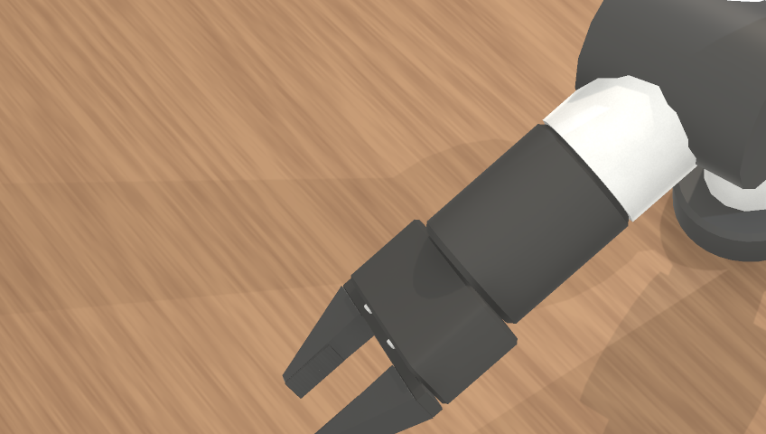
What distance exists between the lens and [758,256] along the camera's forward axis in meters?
1.15

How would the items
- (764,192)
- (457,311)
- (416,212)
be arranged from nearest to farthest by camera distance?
1. (457,311)
2. (764,192)
3. (416,212)

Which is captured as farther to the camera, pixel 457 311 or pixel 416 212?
pixel 416 212

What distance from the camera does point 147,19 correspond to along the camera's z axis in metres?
1.36

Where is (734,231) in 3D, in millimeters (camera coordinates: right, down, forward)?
(238, 10, 1138)

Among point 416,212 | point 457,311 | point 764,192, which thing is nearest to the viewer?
point 457,311

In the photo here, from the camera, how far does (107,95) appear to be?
4.359 ft

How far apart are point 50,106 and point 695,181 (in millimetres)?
512

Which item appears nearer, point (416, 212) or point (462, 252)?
point (462, 252)

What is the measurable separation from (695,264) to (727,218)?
0.04 meters

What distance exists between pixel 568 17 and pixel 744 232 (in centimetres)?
25.3

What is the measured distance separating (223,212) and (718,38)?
599 mm

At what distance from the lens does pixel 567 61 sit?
127.8 centimetres

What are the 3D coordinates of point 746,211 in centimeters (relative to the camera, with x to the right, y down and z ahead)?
(24.8, -0.4, 114.5)

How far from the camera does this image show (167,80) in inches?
52.27

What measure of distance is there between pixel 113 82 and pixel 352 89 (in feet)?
0.64

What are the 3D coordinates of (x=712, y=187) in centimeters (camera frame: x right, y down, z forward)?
(22.5, -2.0, 114.8)

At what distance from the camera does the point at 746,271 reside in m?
1.16

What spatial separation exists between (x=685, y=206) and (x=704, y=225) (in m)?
0.02

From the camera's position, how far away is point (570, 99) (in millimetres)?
758

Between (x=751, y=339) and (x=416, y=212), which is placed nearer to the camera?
(x=751, y=339)

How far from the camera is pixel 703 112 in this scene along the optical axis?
723mm

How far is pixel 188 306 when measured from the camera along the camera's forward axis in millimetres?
1213
